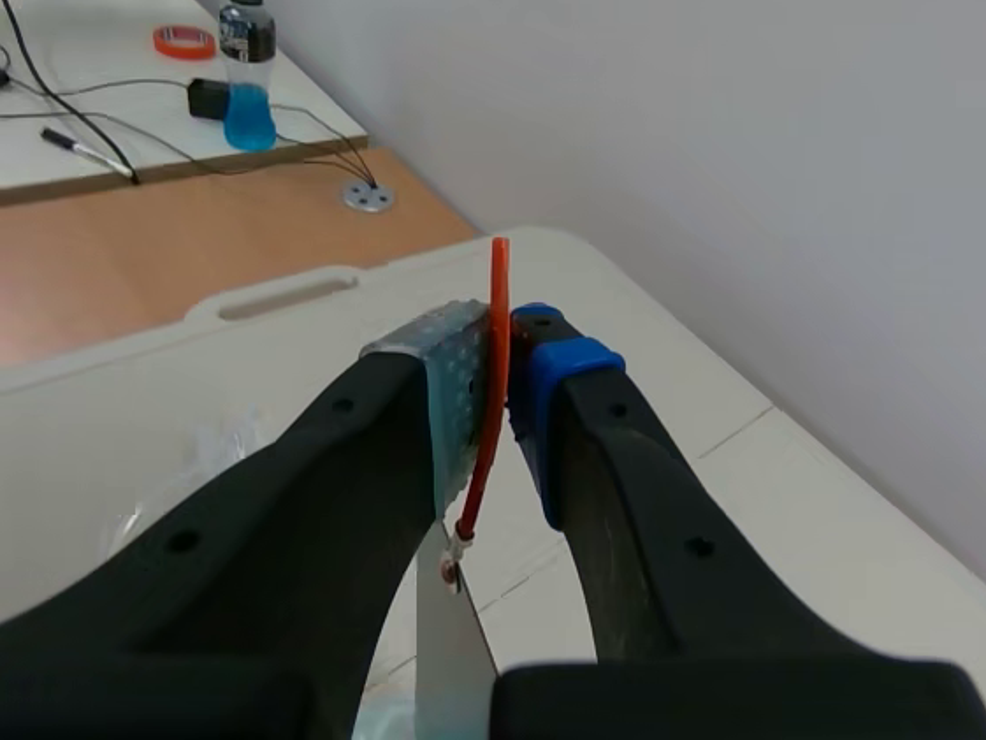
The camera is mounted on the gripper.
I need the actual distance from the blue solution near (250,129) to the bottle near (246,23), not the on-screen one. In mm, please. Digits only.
154
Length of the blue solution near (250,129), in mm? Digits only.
90
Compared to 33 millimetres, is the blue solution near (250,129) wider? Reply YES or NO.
YES
